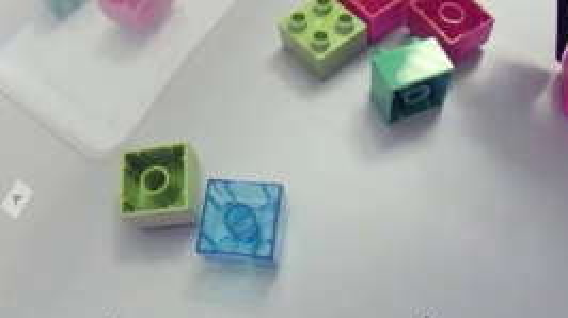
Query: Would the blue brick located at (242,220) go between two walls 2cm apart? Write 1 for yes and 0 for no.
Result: 0
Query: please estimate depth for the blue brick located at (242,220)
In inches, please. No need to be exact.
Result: 8in.
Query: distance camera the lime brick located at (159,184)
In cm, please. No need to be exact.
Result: 22cm.
